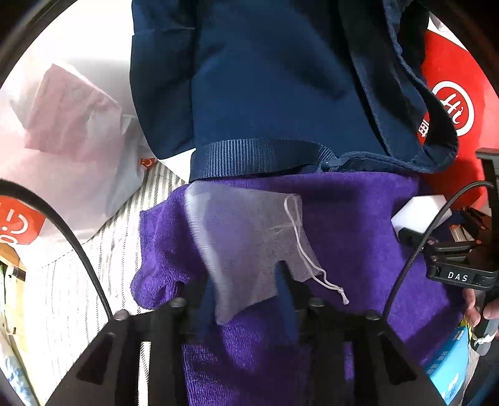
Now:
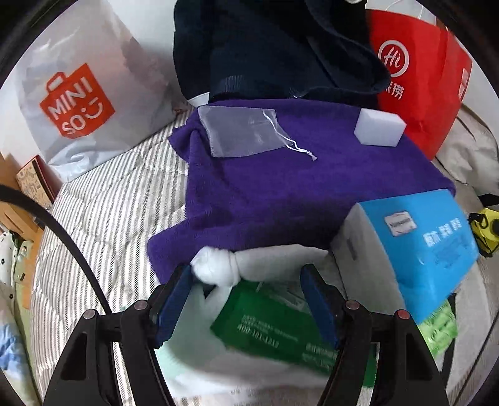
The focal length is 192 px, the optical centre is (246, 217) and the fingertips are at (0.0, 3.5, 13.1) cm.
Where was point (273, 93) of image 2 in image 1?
[298, 161]
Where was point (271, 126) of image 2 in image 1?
[293, 236]
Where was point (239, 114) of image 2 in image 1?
[246, 205]
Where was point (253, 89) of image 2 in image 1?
[269, 157]
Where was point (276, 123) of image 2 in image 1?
[300, 227]
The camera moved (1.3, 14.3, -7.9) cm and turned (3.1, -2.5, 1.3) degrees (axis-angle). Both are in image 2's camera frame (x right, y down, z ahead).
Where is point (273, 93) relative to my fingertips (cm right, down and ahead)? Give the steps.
Same point in image 1: (298, 161)
Lens distortion: too large to triangulate
Estimated depth ≈ 24.1 cm
Right of the camera ≈ 4.0 cm
Down from the camera ≈ -18.4 cm
Offset = (right, down, depth) - fingertips = (4.0, -18.4, 24.1) - (0.0, 3.5, 13.1) = (4.0, -21.9, 11.0) cm
Between the fingers? no
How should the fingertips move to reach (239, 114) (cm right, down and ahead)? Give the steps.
Same point in image 1: (246, 205)
Lens distortion: too large to triangulate
Estimated depth ≈ 22.8 cm
Right of the camera ≈ -1.0 cm
Down from the camera ≈ -13.6 cm
Offset = (right, down, depth) - fingertips = (-1.0, -13.6, 22.8) - (0.0, 3.5, 13.1) = (-1.0, -17.1, 9.7) cm
Between the fingers? no
